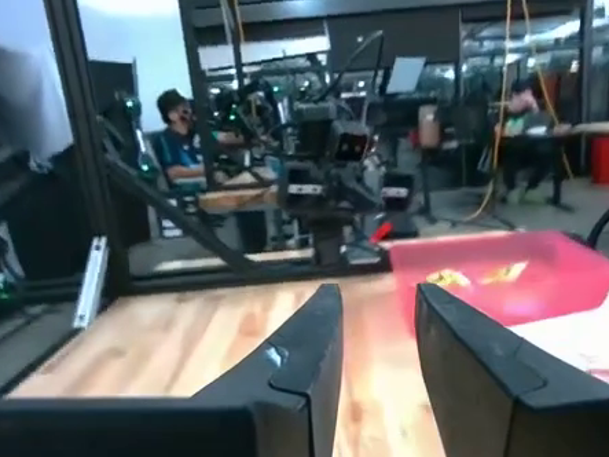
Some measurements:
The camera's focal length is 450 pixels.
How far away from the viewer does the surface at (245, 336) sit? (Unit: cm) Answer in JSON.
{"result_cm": 58.4}

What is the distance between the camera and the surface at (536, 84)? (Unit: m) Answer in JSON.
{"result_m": 4.325}

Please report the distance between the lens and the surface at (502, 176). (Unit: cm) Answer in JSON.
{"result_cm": 423.9}

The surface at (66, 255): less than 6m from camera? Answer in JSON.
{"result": true}

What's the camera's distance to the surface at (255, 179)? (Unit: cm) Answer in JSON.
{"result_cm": 195.8}

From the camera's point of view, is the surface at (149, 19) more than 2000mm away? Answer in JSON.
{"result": true}

